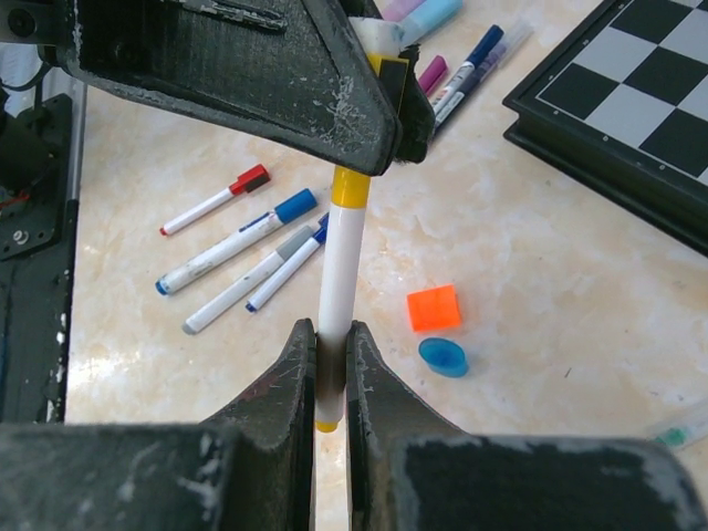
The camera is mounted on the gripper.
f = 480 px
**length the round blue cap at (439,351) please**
about 3.2 cm

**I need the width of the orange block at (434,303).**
about 3.0 cm

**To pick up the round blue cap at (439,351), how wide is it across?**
about 2.1 cm

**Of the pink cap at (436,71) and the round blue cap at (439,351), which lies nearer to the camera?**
the round blue cap

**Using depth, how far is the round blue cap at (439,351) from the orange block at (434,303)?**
about 3.8 cm

